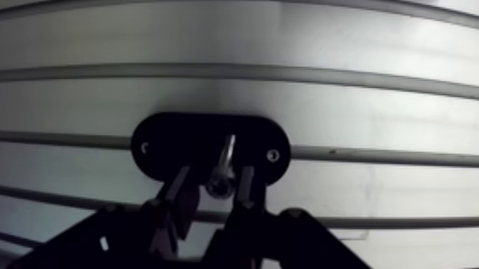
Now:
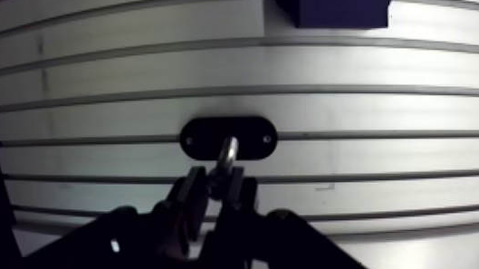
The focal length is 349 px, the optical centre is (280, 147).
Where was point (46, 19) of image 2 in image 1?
out of view
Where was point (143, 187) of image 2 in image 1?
[80, 212]
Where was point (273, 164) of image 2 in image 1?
[279, 197]
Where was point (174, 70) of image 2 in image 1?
[133, 33]
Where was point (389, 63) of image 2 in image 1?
[467, 52]
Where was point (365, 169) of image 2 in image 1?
[417, 211]
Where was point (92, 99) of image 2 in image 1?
[22, 75]
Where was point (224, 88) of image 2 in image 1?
[208, 67]
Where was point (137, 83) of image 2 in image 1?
[78, 53]
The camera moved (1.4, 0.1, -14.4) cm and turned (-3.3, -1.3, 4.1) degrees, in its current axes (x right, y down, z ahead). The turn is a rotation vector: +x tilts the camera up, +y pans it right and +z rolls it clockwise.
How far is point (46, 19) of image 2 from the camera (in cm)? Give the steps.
Match in image 1: out of view, so can't triangulate
Estimated depth ≈ 32.7 cm
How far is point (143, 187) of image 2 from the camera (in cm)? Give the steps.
Match in image 1: (80, 212)
Lens distortion: too large to triangulate
Estimated depth ≈ 38.9 cm
